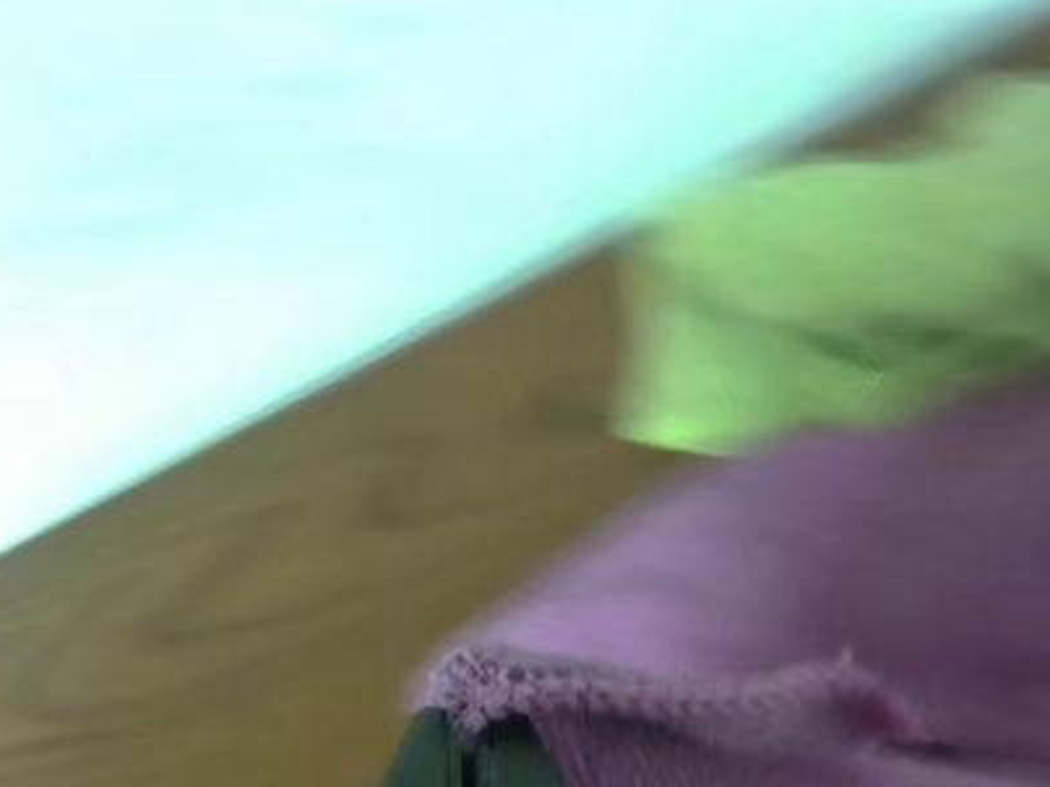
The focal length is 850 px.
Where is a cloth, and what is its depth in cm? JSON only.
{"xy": [858, 285], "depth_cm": 26.8}
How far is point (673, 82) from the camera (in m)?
0.34
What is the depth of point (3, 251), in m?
0.39
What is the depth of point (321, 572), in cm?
40.1
